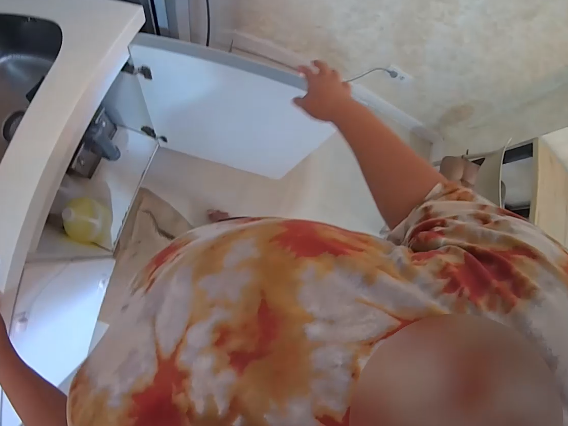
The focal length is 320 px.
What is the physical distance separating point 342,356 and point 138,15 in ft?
1.97

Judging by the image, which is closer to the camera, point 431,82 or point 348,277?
point 348,277

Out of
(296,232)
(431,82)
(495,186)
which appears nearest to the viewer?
(296,232)

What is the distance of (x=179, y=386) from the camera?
16.2cm

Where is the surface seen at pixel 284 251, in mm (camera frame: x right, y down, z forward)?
(1, 24, 193)

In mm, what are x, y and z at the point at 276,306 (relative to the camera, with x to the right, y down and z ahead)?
(-4, 50, 163)

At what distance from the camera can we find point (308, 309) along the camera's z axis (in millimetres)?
161

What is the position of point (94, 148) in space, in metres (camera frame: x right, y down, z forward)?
(-0.677, -0.240, 0.972)

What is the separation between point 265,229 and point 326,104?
0.30m

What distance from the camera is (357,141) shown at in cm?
42.8

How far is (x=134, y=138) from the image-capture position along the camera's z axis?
1.13 m

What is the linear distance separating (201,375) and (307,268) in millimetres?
89

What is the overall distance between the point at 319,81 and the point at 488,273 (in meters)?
0.42

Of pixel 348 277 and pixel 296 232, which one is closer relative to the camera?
pixel 348 277

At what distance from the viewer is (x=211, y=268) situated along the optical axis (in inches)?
7.64

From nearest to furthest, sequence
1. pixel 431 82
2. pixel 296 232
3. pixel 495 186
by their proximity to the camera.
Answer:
pixel 296 232 → pixel 495 186 → pixel 431 82

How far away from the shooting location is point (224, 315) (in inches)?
6.85

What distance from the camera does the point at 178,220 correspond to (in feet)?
4.10

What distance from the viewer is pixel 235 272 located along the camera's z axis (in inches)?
7.33

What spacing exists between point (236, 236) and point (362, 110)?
30.3 cm

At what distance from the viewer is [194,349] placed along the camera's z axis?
170 mm

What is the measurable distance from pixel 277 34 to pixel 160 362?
144.6 cm

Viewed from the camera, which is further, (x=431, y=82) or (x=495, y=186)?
(x=431, y=82)
